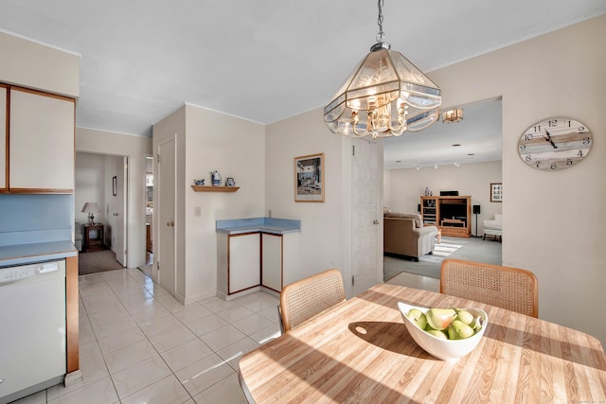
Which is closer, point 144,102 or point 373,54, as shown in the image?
point 373,54

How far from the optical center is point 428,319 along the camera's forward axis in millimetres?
937

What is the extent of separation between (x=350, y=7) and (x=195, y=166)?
2.35 m

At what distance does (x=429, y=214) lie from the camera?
9.00 meters

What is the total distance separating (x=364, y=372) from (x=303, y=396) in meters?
0.22

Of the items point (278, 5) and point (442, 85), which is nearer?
point (278, 5)

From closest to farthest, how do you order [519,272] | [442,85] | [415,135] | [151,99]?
[519,272] < [442,85] < [151,99] < [415,135]

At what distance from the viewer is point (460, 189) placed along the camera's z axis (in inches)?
329

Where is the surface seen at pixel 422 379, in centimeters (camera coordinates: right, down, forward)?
(37, 55, 78)

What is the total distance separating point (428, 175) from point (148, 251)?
354 inches

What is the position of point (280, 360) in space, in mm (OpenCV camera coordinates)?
(-76, 544, 857)

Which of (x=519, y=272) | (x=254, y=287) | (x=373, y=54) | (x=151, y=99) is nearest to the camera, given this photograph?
(x=373, y=54)

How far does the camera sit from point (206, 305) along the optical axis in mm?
2992

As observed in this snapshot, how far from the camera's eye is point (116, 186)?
5043 mm

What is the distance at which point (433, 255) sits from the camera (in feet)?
17.8

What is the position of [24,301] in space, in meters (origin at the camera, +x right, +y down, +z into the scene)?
(-1.74, 0.62, 1.57)

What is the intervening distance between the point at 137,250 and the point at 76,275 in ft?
10.1

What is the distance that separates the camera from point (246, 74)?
2311 millimetres

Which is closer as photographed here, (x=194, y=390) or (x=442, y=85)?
(x=194, y=390)

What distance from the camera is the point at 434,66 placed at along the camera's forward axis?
2.21 metres

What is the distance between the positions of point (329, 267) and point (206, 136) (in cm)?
225

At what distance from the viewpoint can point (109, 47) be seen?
1889 millimetres

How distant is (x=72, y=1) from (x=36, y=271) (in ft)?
5.40
